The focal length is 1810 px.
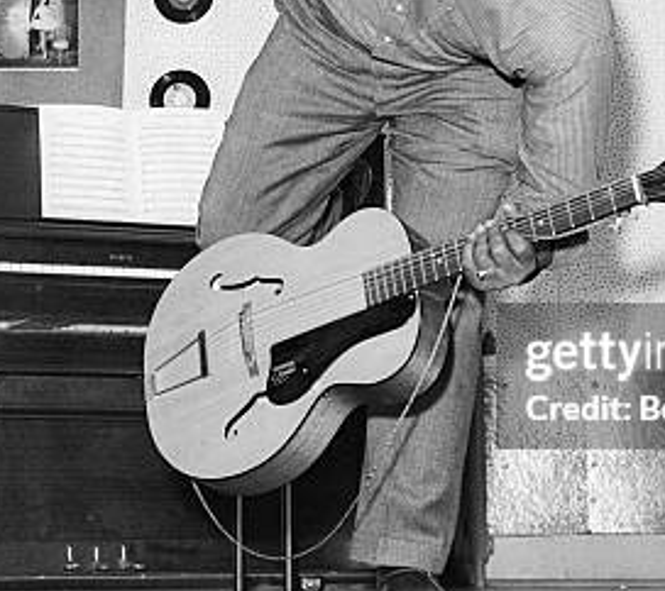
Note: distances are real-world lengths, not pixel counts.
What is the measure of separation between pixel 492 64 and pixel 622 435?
221 centimetres

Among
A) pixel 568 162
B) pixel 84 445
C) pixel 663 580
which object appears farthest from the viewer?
pixel 663 580

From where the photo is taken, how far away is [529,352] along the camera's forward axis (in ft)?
16.4

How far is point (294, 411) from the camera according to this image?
10.0 feet

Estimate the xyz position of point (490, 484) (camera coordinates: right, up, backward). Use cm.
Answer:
(43, -51, -497)

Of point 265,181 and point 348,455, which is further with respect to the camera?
point 348,455

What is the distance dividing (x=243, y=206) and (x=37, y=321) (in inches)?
34.0

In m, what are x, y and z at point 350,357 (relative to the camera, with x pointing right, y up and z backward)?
(0.03, -0.10, -3.00)

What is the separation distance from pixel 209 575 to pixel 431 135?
1319 millimetres

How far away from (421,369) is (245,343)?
365mm

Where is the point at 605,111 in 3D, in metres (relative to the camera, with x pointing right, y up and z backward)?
(0.41, 0.28, -2.71)

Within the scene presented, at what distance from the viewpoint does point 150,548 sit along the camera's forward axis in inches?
157

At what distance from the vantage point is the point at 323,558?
13.9ft

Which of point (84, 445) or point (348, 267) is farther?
point (84, 445)

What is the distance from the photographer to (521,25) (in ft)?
8.92

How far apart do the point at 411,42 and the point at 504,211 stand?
0.37m

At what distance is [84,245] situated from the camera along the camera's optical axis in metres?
4.04

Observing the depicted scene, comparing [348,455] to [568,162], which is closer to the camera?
[568,162]

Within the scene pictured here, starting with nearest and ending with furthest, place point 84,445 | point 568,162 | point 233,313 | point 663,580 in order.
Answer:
point 568,162 → point 233,313 → point 84,445 → point 663,580

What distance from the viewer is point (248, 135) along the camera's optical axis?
10.5ft

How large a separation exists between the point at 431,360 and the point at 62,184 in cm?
155

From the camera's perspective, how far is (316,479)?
424 cm

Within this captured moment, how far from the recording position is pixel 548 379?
4.98 metres
